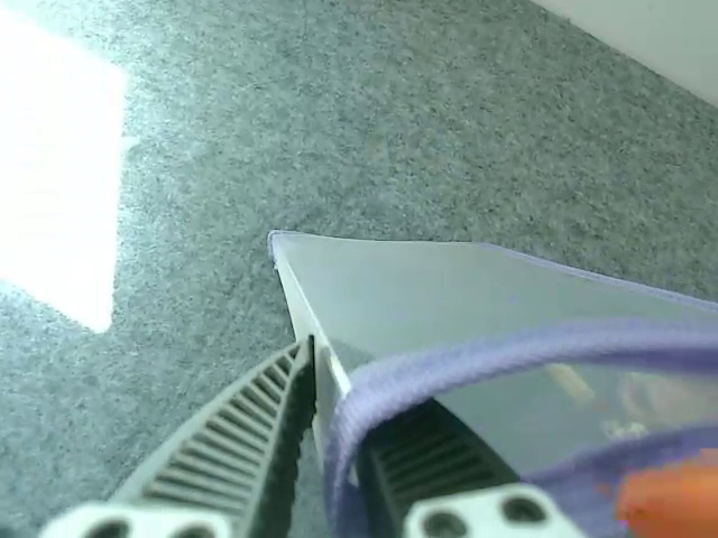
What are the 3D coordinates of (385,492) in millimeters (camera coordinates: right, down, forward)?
(5, 37, 84)

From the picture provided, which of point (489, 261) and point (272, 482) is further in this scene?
point (489, 261)

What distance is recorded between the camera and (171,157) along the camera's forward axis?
0.975 ft

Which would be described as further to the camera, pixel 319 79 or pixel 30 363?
pixel 319 79

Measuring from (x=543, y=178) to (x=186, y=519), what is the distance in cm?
34.5

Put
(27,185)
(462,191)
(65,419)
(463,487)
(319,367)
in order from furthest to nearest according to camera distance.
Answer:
(462,191), (27,185), (65,419), (319,367), (463,487)

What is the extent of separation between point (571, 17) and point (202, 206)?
0.359 meters

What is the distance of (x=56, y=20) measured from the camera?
315 mm

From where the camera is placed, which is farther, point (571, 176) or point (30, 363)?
point (571, 176)

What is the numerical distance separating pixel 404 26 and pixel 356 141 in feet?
0.389

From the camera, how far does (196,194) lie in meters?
0.293

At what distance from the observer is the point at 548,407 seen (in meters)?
0.273

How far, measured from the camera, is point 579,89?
1.339ft

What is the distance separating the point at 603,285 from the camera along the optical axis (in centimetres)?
33.4

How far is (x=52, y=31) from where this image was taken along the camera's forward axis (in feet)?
1.022

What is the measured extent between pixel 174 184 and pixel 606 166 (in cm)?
30.7

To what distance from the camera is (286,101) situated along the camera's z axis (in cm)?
33.4

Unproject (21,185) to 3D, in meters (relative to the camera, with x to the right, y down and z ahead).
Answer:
(-0.179, -0.045, 0.271)

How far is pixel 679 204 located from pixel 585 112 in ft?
0.327

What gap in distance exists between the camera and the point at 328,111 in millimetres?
339

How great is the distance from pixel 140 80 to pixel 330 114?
4.67 inches

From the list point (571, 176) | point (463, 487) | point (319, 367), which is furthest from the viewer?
point (571, 176)

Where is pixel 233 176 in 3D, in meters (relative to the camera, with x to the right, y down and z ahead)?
(-0.074, -0.056, 0.303)
